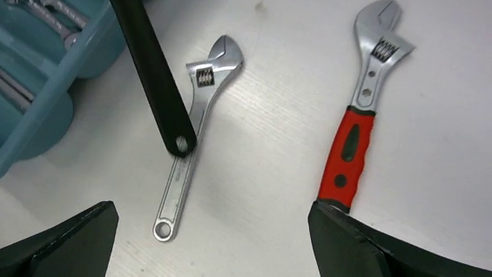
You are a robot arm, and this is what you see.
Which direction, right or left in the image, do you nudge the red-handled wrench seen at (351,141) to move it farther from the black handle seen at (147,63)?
right
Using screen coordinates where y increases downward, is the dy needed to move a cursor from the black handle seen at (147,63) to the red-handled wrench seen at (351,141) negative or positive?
positive
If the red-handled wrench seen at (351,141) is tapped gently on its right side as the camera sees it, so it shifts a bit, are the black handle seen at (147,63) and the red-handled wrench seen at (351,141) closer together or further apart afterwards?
closer together
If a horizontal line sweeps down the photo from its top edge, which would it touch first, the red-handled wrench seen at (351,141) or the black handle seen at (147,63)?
the black handle
